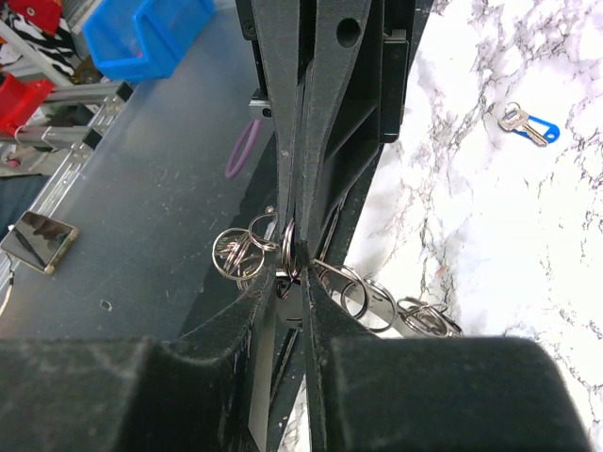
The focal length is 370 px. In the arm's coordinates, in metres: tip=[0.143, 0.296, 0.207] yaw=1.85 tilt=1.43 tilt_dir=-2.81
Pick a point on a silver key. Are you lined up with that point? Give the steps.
Silver key: pixel (515, 120)
Where the gripper would land if lowered vertically: (288, 276)
Gap right in the image ≈ 0.160 m
Gap up in the image ≈ 0.217 m
Image right, in the arm's axes = (cos(yaw), sin(yaw)) = (cos(1.85), sin(1.85)) = (-0.276, 0.961)
Image up, in the arm's axes = (-sin(yaw), cos(yaw)) = (-0.961, -0.276)
Move = gap right × image right + gap up × image up = 0.160 × (-0.276, 0.961) + 0.217 × (-0.961, -0.276) = (-0.253, 0.094) m
New position = tip + move = (0.143, 0.296) + (-0.253, 0.094) = (-0.110, 0.390) m
Length of the move = √((-0.253)² + 0.094²) = 0.270 m
Lined up (within 0.02 m)? 0.270 ≥ 0.02, so no
